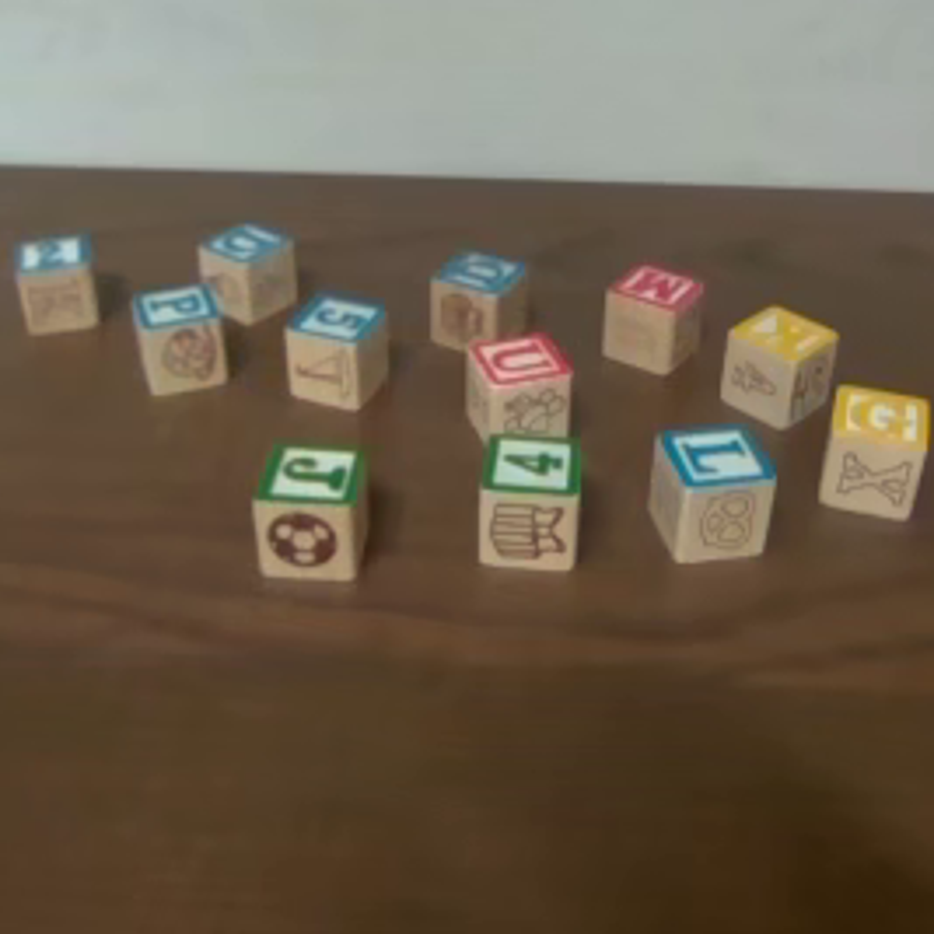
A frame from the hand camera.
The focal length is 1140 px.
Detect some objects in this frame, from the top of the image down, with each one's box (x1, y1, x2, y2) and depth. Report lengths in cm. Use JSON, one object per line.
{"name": "wooden alphabet block", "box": [199, 224, 297, 325], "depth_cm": 47.4}
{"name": "wooden alphabet block", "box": [17, 234, 101, 336], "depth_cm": 46.9}
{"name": "wooden alphabet block", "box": [430, 252, 528, 350], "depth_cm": 45.1}
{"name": "wooden alphabet block", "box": [133, 283, 227, 395], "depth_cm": 42.7}
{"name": "wooden alphabet block", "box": [283, 294, 388, 409], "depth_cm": 41.9}
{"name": "wooden alphabet block", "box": [721, 304, 840, 430], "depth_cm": 41.7}
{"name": "wooden alphabet block", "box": [819, 385, 931, 521], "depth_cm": 36.9}
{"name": "wooden alphabet block", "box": [651, 427, 777, 563], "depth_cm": 34.6}
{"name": "wooden alphabet block", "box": [479, 437, 581, 570], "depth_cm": 34.5}
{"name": "wooden alphabet block", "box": [255, 444, 367, 581], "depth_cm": 34.0}

